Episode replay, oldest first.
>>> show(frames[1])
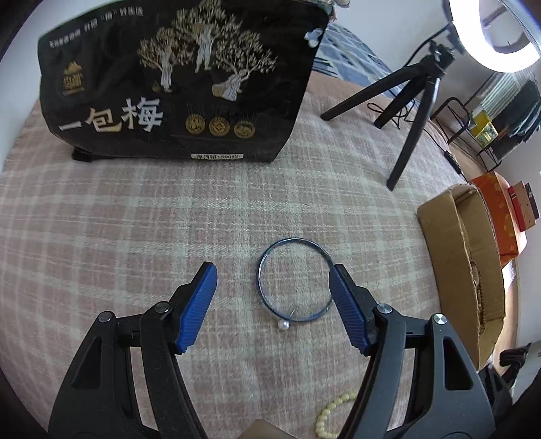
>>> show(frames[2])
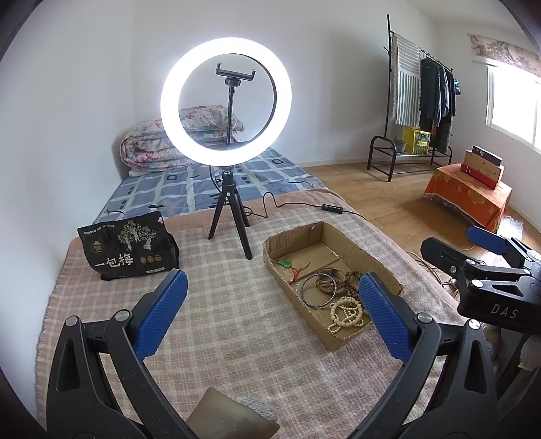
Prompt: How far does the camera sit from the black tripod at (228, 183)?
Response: ~44.4 centimeters

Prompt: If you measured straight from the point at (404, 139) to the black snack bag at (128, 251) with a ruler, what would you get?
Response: ~240.5 centimeters

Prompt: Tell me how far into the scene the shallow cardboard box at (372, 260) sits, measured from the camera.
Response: ~37.4 centimeters

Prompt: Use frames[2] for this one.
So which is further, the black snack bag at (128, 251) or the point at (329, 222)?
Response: The point at (329, 222)

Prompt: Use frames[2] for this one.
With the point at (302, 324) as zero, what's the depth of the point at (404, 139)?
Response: ~147.2 centimeters

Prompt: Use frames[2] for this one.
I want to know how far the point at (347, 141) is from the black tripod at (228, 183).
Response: ~190.9 centimeters

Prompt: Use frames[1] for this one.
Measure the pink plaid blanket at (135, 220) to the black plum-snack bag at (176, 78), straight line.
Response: ~11.4 centimeters

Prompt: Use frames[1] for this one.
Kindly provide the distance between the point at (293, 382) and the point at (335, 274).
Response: ~10.3 centimeters

